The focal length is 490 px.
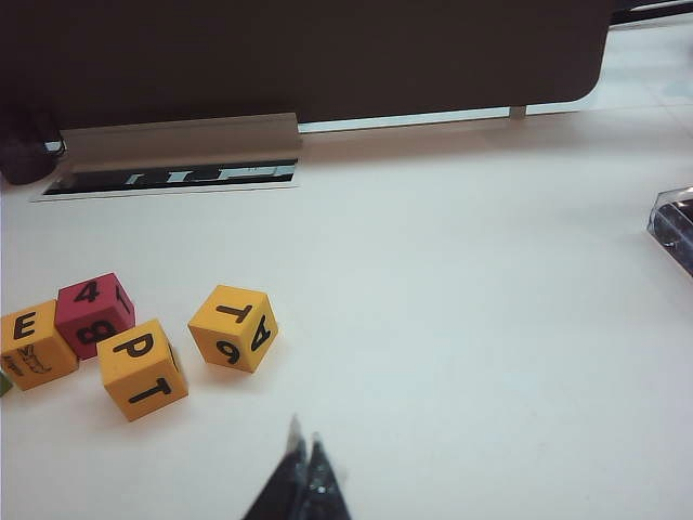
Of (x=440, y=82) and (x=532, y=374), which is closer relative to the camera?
(x=532, y=374)

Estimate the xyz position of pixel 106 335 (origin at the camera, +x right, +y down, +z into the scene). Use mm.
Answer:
(-227, 71, 457)

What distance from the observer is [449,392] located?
1.286 ft

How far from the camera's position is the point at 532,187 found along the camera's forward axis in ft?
1.938

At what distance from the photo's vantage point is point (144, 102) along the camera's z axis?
0.744 meters

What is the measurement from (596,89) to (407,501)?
2.296 ft

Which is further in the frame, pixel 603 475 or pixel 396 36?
pixel 396 36

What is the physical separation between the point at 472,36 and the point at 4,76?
678 mm

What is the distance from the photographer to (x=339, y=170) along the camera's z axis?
26.67 inches

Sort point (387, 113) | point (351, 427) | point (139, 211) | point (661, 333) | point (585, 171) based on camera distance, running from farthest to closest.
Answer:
point (387, 113)
point (139, 211)
point (585, 171)
point (661, 333)
point (351, 427)

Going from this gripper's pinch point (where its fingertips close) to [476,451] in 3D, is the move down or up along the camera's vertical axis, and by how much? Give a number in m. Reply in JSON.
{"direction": "down", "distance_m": 0.100}

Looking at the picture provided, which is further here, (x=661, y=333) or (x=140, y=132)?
(x=140, y=132)

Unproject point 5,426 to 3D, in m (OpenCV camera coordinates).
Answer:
(-0.293, 0.142, 0.416)

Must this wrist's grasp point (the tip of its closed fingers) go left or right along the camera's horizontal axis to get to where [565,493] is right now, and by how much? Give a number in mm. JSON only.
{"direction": "right", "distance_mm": 149}

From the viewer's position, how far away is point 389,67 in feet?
2.243

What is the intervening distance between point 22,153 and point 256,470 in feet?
2.116

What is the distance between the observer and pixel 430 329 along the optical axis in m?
0.442

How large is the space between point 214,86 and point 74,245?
29.5cm

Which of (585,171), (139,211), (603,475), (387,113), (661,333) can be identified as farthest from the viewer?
(387,113)

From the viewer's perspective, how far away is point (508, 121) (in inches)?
28.58

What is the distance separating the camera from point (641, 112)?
70.2 cm

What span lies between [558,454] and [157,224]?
1.683ft

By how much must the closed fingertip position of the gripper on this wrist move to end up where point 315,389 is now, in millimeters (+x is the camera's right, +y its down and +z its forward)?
(-22, 72, 313)

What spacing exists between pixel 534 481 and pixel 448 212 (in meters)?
0.315

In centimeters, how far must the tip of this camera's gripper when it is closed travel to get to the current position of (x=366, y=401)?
31.0

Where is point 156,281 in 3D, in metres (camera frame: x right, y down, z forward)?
(-0.215, 0.025, 0.540)

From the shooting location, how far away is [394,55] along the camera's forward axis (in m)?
0.673
